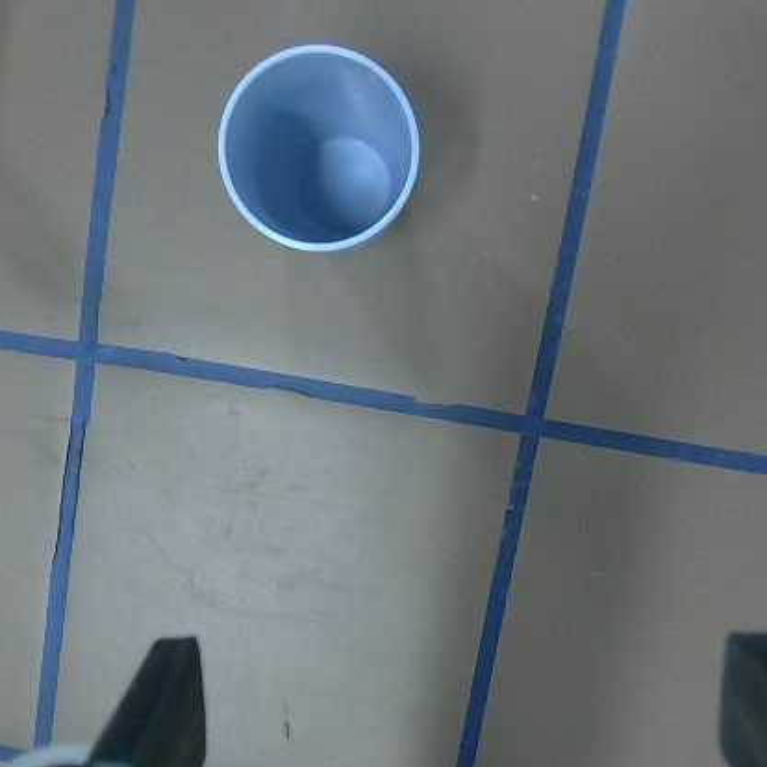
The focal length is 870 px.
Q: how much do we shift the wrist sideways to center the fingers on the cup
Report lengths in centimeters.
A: left by 5.8 centimeters
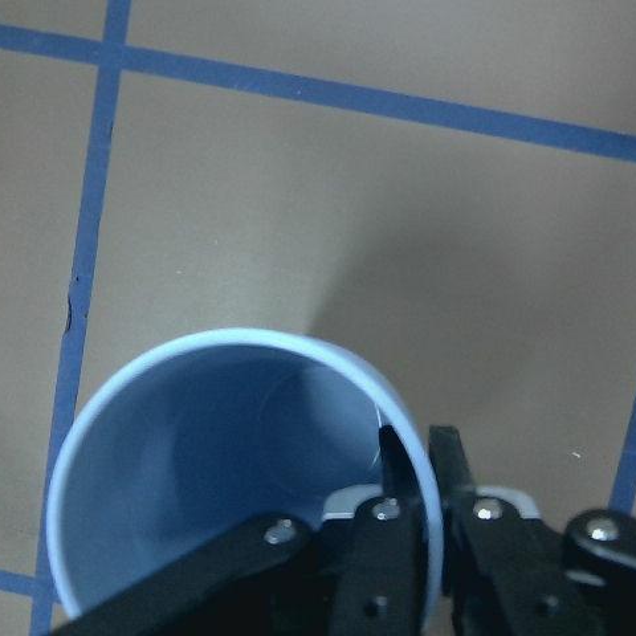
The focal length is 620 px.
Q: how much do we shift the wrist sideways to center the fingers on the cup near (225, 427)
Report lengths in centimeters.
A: left by 6.5 centimeters
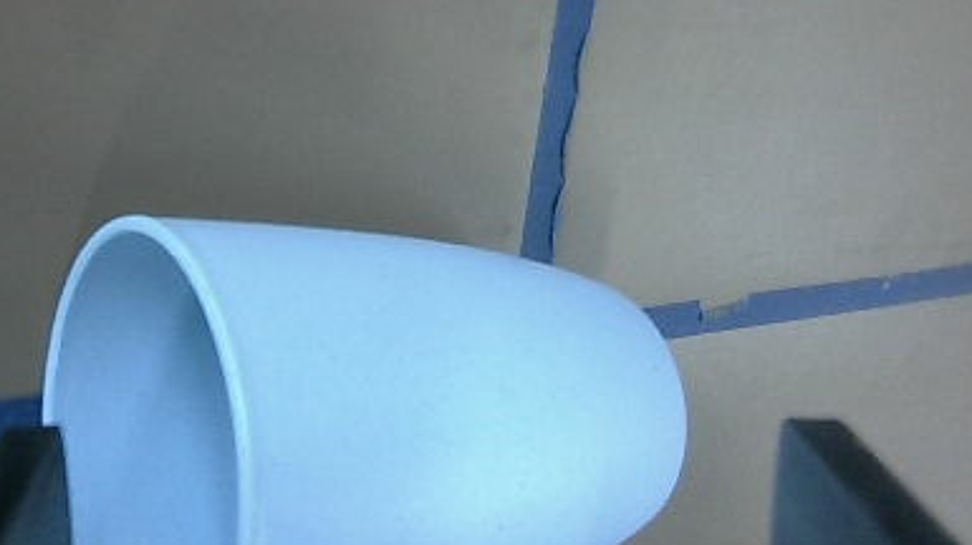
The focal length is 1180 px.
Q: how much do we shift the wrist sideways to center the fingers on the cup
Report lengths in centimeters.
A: left by 0.9 centimeters
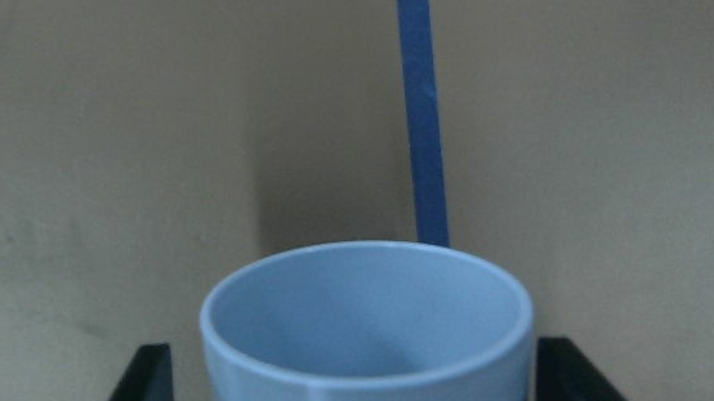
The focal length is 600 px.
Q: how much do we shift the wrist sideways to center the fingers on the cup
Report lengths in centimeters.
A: right by 0.4 centimeters
